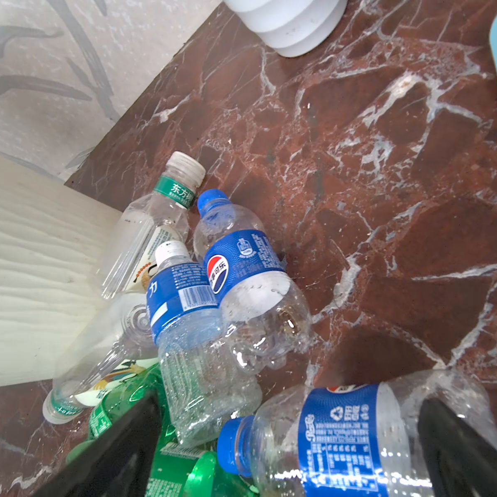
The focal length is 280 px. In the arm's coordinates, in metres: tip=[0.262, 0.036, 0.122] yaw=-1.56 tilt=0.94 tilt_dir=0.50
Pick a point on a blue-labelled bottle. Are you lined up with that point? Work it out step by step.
Blue-labelled bottle: pixel (341, 434)
Spot straight below the gripper: (350, 389)
Error right in the image ≈ 0.000 m
Error up in the image ≈ -0.017 m
Image right, in the arm's axes = (cos(yaw), sin(yaw)) = (cos(-1.56), sin(-1.56)) = (0.011, -1.000)
Image up, in the arm's axes = (-sin(yaw), cos(yaw)) = (1.000, 0.011)
Move = error right * image right + error up * image up = 0.000 * (0.011, -1.000) + (-0.017) * (1.000, 0.011) = (-0.017, 0.000) m
New position = tip + move = (0.262, 0.036) + (-0.017, 0.000) = (0.245, 0.036) m
Distance to move = sqrt((-0.017)^2 + 0.000^2) = 0.017 m
Lined up (within 0.02 m)? 0.017 < 0.02, so yes
